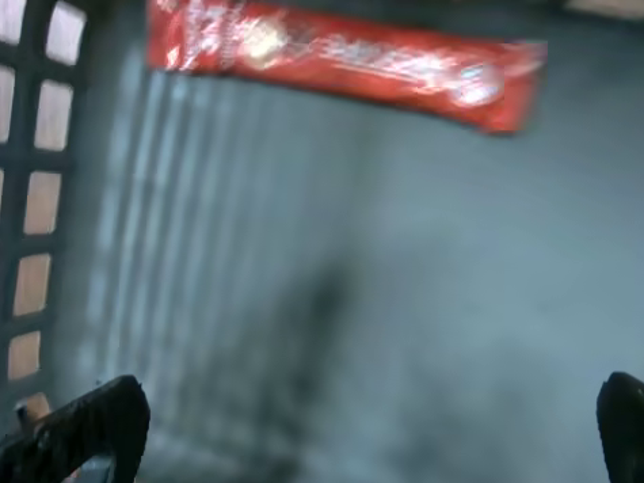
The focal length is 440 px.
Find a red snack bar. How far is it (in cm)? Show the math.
Position in the image: (346, 61)
Edges: (149, 34), (534, 90)
Size in pixels = √((534 − 149)² + (90 − 34)²) = 389 px
Physical size ≈ 16.3 cm
Depth = focal length × physical size ÷ size in pixels = 440 × 16.3 ÷ 389 = 18.4 cm
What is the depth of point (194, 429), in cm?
20.7
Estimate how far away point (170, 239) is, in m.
0.20
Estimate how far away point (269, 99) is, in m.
0.19
